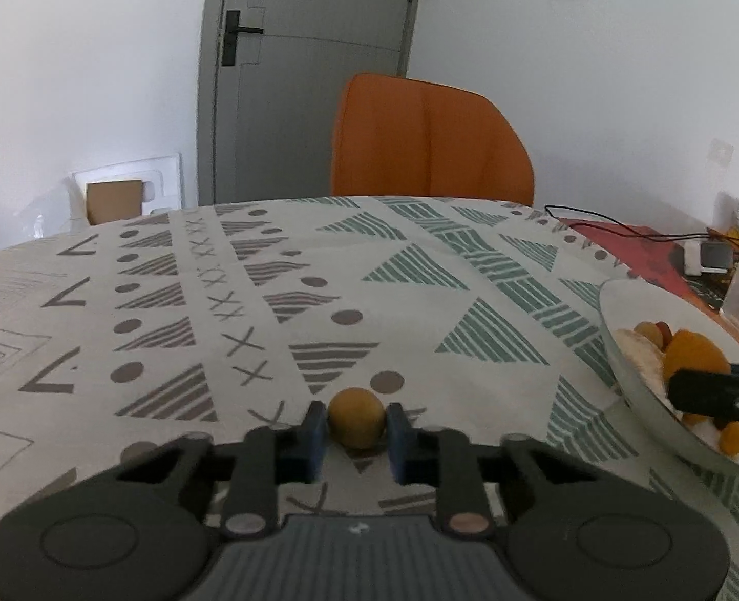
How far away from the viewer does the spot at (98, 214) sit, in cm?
Roughly 120.0 centimeters
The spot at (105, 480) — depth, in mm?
Roughly 60 millimeters
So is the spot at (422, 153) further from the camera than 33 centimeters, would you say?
Yes
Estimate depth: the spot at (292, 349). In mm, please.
Roughly 199 millimeters
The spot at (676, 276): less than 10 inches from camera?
No
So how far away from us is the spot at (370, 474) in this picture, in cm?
Roughly 14.9 centimeters
